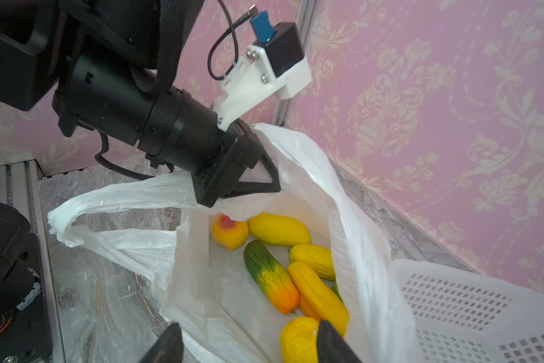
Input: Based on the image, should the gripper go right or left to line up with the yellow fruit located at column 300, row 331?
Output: right
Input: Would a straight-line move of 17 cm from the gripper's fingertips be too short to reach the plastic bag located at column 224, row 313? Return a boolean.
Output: true
